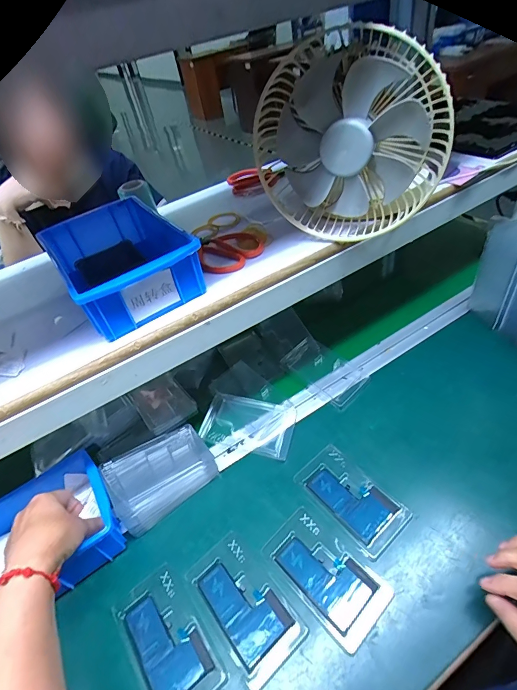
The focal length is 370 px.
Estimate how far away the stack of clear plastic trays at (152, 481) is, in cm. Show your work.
Edge pixels: (112, 507), (214, 456)
Real size: about 15.0 cm
Size in the image = sqrt((214 - 112)^2 + (507 - 456)^2) = 114 px
Depth = focal length * real size / size in the image = 370 * 15.0 / 114 = 48.7 cm
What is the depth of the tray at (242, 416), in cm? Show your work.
Edge pixels: (204, 418), (292, 435)
Real size: about 13.1 cm
Size in the image = sqrt((292 - 204)^2 + (435 - 418)^2) = 90 px
Depth = focal length * real size / size in the image = 370 * 13.1 / 90 = 53.9 cm
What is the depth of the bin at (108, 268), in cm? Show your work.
Edge pixels: (73, 301), (197, 237)
Real size: about 16.3 cm
Size in the image = sqrt((197 - 73)^2 + (301 - 237)^2) = 140 px
Depth = focal length * real size / size in the image = 370 * 16.3 / 140 = 43.1 cm
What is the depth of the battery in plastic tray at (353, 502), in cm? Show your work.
Edge pixels: (311, 459), (393, 541)
Real size: about 14.1 cm
Size in the image = sqrt((393 - 311)^2 + (541 - 459)^2) = 116 px
Depth = focal length * real size / size in the image = 370 * 14.1 / 116 = 45.0 cm
